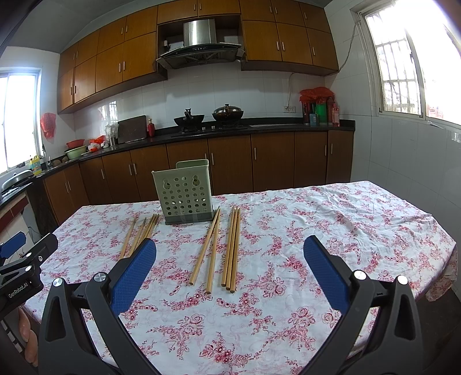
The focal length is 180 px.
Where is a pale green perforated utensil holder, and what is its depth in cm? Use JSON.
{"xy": [183, 188], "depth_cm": 38.8}
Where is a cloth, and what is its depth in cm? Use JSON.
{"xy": [269, 327], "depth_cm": 16.8}
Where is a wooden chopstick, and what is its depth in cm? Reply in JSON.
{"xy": [237, 231], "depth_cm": 37.5}
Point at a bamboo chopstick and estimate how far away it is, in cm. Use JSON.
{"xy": [216, 227], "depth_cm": 38.9}
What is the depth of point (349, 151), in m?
1.544
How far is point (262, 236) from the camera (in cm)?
34.9
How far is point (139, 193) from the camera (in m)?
1.575
